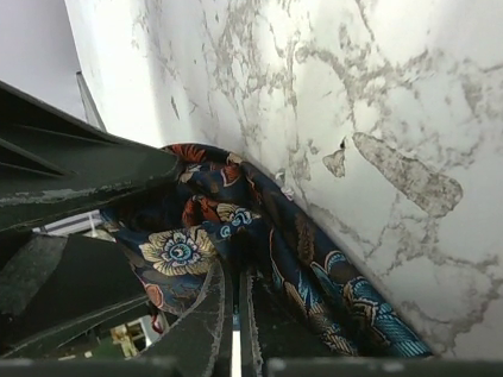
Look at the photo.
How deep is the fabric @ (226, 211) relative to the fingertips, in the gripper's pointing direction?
About 10 millimeters.
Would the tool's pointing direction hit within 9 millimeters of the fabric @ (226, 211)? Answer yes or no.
no
